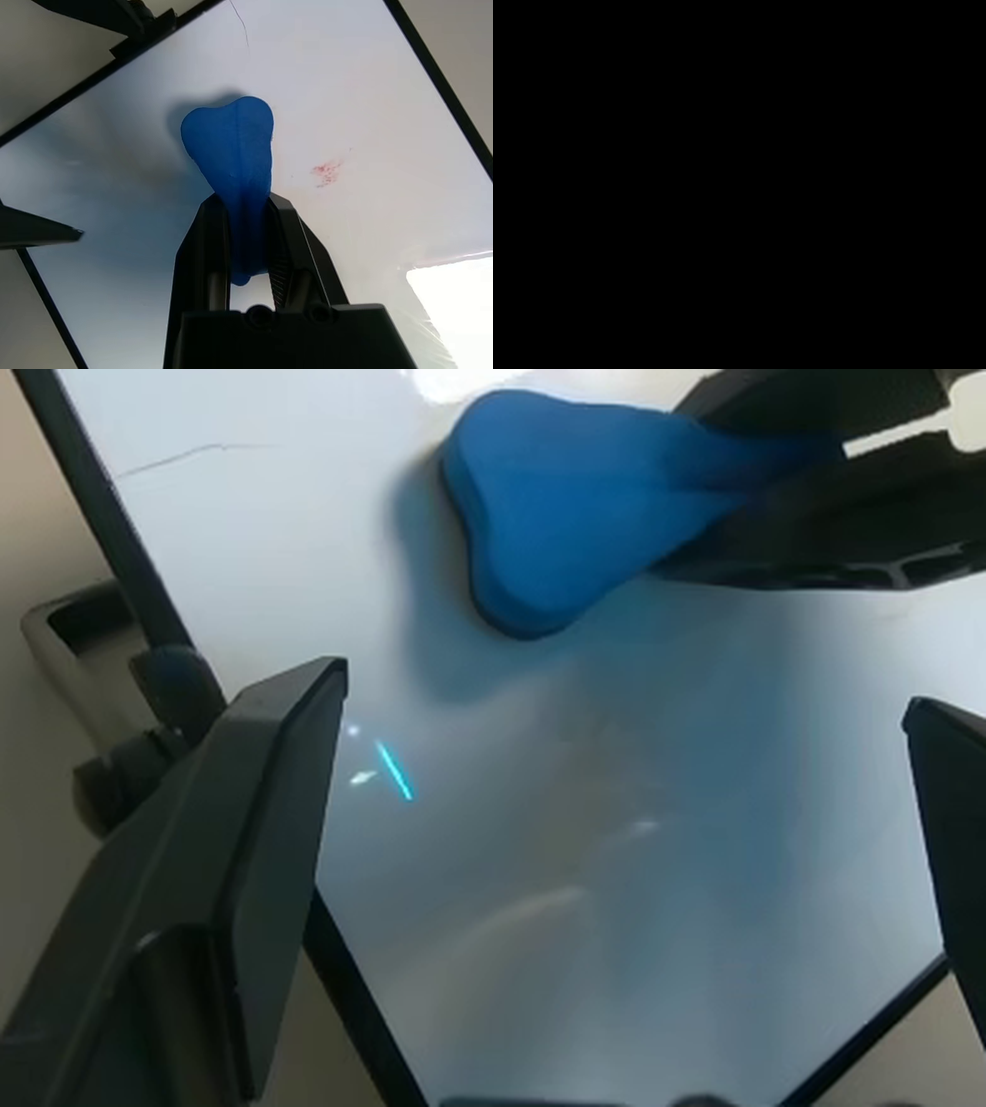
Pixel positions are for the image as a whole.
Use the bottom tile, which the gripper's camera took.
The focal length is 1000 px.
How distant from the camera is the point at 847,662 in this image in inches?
8.07

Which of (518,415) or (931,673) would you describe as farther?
(931,673)

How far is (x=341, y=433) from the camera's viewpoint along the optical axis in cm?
14.9

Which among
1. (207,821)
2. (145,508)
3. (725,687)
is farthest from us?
(725,687)

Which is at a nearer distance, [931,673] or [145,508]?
[145,508]

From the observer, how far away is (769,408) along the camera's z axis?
166 millimetres

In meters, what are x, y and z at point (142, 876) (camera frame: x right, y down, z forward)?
(-0.029, 0.011, 0.084)

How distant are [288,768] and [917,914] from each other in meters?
0.160

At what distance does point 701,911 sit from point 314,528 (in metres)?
0.097

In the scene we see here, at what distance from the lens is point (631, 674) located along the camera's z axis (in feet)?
0.580

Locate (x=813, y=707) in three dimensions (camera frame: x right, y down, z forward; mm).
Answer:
(65, -6, 199)

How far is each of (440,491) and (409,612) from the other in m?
0.021

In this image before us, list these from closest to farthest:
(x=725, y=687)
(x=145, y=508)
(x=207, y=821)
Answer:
(x=207, y=821), (x=145, y=508), (x=725, y=687)

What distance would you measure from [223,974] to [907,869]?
6.63 inches

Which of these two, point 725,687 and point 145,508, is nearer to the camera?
point 145,508

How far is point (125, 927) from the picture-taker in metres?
0.079

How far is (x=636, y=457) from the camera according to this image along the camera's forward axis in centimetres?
16.1

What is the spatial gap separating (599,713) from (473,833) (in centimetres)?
3.2

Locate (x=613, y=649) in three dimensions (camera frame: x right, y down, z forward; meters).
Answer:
(0.021, -0.016, 0.175)

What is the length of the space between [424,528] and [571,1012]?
8.3 centimetres

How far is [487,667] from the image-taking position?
162mm

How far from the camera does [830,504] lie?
15.0 centimetres

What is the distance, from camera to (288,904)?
0.332ft
